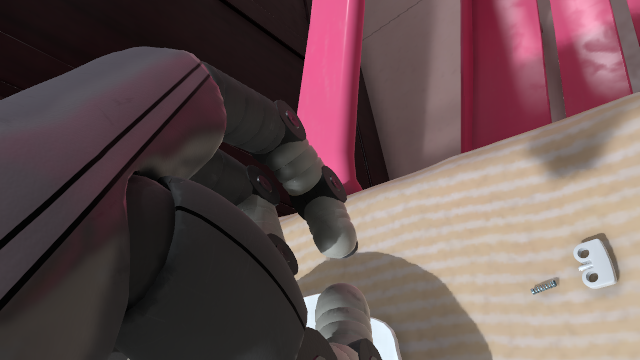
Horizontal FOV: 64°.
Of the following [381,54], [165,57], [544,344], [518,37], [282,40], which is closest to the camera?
[165,57]

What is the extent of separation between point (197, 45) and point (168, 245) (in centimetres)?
70.5

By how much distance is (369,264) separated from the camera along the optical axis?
27.6 centimetres

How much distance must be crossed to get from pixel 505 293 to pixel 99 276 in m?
0.19

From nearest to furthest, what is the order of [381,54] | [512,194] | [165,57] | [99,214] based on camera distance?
[99,214], [165,57], [512,194], [381,54]

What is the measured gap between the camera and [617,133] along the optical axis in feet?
0.69

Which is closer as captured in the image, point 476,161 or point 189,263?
point 189,263

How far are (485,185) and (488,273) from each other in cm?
4.2

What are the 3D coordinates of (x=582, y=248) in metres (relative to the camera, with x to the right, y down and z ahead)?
(0.104, 0.027, 0.202)

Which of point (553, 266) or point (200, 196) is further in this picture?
point (553, 266)

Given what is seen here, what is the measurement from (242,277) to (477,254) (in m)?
0.18

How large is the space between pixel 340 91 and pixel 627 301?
0.25 meters

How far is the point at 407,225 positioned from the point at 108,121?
0.21 m

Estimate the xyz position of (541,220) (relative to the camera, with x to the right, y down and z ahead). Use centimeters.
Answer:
(9.5, 1.7, 22.0)

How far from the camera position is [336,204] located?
0.540 feet

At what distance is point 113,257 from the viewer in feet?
0.21

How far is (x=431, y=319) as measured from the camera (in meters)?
0.24

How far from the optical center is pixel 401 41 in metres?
1.10

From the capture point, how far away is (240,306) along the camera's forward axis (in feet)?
0.26

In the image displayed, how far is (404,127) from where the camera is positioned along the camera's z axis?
100.8 centimetres

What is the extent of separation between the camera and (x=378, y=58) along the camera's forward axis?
3.717 ft

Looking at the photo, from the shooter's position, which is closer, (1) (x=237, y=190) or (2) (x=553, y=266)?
(1) (x=237, y=190)

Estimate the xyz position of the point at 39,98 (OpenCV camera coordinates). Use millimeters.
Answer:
(-42, -12, 77)
